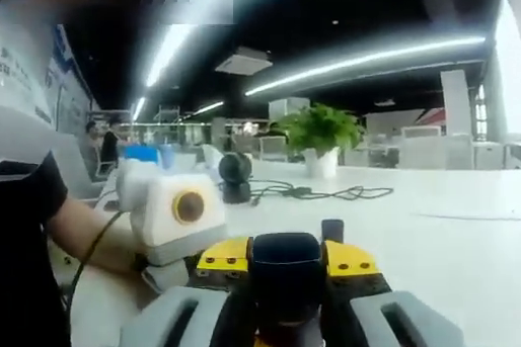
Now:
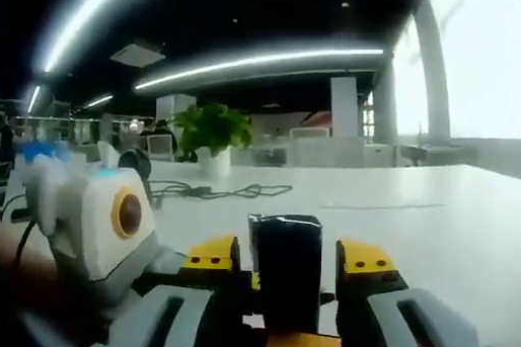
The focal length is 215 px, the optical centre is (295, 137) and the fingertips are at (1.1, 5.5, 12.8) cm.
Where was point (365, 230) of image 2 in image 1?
[448, 243]
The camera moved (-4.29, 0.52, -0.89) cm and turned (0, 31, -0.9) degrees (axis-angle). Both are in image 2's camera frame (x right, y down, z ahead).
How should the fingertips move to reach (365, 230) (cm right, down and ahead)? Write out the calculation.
In image 1: (448, 243)
Lens distortion: too large to triangulate
Depth: about 32.9 cm
Right of the camera: about 11.9 cm
Down from the camera: about 15.8 cm
Offset = (right, down, depth) - fingertips = (11.9, 15.8, 32.9) - (1.1, 5.5, 12.8) = (10.8, 10.3, 20.1) cm
Would the fingertips close on that exact spot? no
